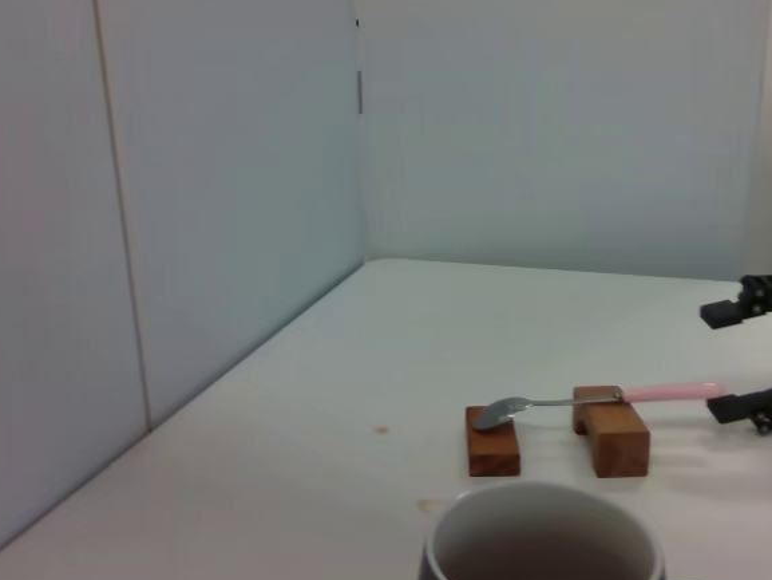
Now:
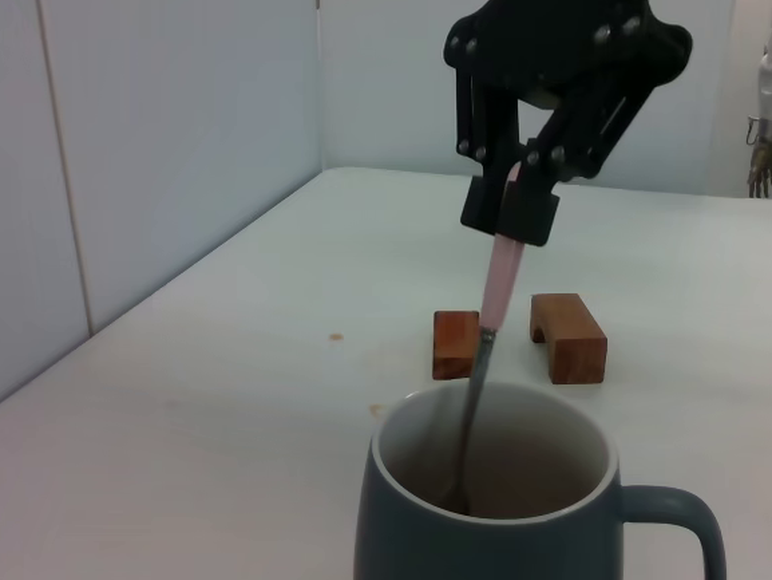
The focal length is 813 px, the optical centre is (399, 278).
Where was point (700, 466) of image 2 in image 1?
[747, 563]
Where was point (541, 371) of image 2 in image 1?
[585, 465]
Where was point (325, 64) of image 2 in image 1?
[367, 163]
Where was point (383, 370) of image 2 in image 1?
[429, 464]
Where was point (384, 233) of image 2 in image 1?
[426, 324]
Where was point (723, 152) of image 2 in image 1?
[759, 230]
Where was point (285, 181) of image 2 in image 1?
[329, 274]
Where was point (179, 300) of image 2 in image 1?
[231, 394]
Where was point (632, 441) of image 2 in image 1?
[678, 537]
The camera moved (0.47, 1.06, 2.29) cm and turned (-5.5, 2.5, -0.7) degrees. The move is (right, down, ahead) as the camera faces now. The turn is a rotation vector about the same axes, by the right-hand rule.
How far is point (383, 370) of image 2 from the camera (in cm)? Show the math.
Match in image 1: (429, 464)
Lens distortion: small
Without the rotation = (429, 464) rotated by (5.5, -2.5, 0.7) degrees = (392, 383)
Parallax in y = 383 - 370 = 13 px
Pixels from centre = 383 - 278 = 105 px
Depth = (focal length × move down - pixels from centre × move ahead) / parallax = (813 × 1.06 - 105 × 2.29) / 13 = (861.78 - 240.45) / 13 = 621.33 / 13 = 47.8 cm
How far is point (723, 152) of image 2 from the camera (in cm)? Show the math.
Match in image 1: (759, 230)
Lens distortion: small
Without the rotation = (759, 230) rotated by (5.5, -2.5, 0.7) degrees = (722, 157)
Parallax in y = 157 - 152 = 5 px, too small to triangulate
Estimated depth ≈ 243.7 cm
